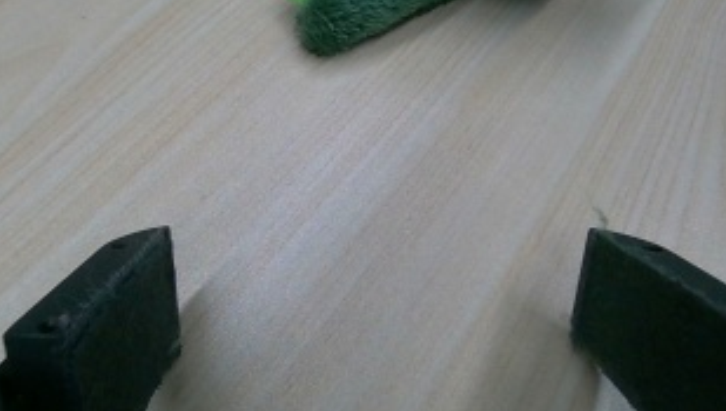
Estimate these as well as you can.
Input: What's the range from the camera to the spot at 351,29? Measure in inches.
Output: 5.4
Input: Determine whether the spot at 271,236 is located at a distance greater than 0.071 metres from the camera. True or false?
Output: true
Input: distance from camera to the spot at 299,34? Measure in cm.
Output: 14.5
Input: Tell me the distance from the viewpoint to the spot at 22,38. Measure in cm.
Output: 13.8
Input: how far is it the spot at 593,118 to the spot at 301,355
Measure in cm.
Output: 9.4
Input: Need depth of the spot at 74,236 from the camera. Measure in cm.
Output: 10.9
